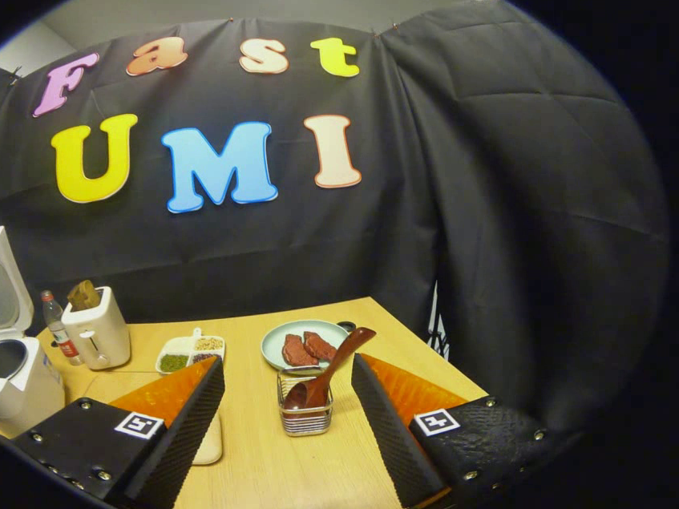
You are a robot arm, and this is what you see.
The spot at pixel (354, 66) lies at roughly 0.788 meters from the camera.
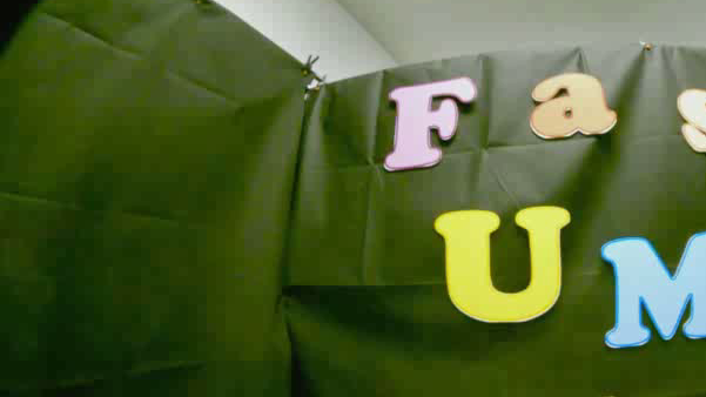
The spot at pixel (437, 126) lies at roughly 1.151 meters from the camera.
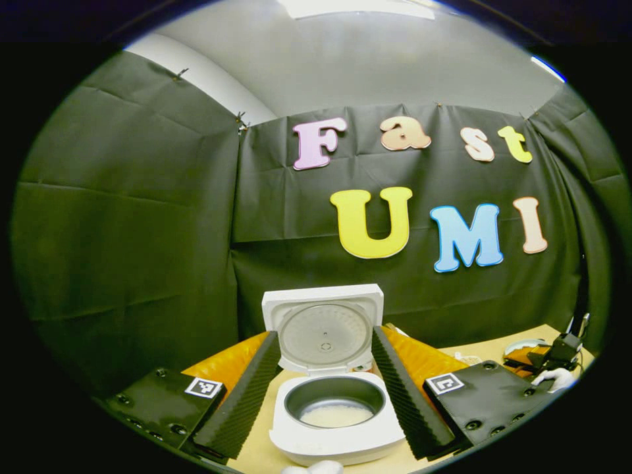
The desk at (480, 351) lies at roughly 0.493 meters from the camera.
